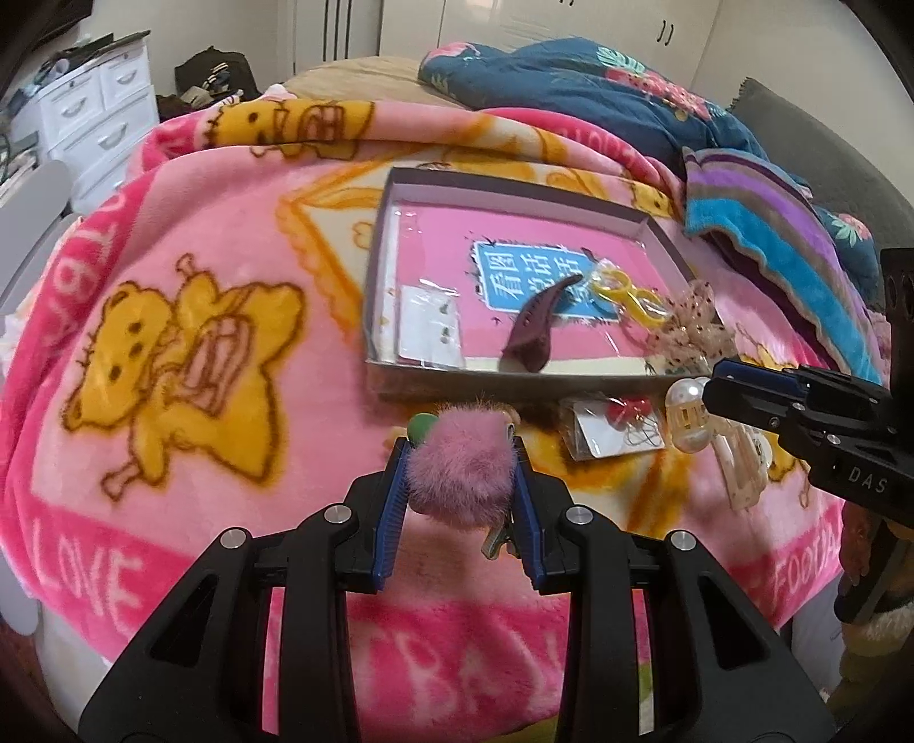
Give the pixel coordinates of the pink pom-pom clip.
(460, 466)
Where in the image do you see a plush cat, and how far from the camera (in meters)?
Not in view
